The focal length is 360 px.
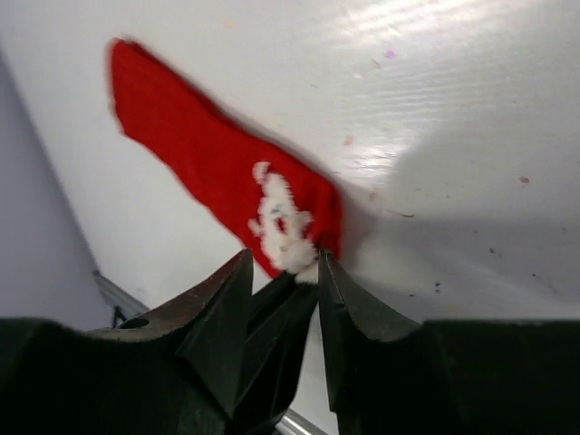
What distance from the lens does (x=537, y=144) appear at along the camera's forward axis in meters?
0.113

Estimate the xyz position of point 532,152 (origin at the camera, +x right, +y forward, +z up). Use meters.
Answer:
(0.077, 0.115, 0.021)

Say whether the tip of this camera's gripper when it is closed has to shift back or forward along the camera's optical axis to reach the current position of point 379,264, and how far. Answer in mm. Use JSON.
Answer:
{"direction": "forward", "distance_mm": 31}

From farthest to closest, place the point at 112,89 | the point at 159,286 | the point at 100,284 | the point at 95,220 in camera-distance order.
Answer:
the point at 100,284 → the point at 95,220 → the point at 159,286 → the point at 112,89

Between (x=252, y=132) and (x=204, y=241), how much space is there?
0.133 m

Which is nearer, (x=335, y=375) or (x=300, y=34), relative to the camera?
(x=335, y=375)

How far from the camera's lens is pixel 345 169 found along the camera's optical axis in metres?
0.170

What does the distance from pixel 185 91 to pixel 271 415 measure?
0.192m

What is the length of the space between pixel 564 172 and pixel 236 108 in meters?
0.161

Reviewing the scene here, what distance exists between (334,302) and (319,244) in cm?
9.2

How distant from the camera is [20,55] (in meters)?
0.452

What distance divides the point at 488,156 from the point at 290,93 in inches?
3.74

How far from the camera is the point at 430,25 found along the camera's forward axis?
120 millimetres

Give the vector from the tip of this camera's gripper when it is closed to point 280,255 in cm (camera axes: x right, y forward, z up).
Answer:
(-0.5, 6.1, -0.5)

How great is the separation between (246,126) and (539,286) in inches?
6.35

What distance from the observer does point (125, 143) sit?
0.337 metres

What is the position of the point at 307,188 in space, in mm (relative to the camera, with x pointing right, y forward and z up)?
(5, 182, 14)

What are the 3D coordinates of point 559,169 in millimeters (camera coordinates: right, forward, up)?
(83, 112, 15)

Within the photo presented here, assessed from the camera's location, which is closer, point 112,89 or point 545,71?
point 545,71

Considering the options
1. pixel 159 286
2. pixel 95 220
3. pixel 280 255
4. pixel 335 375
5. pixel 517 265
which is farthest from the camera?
pixel 95 220

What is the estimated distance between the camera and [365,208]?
0.172 metres

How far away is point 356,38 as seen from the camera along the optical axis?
0.140 metres

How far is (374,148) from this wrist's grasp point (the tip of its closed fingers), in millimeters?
62

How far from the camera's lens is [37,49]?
0.396 metres

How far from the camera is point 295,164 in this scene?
18.5 cm

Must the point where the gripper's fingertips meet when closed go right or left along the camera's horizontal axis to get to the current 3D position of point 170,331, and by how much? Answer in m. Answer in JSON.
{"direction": "left", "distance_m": 0.018}

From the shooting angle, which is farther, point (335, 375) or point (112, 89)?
point (112, 89)
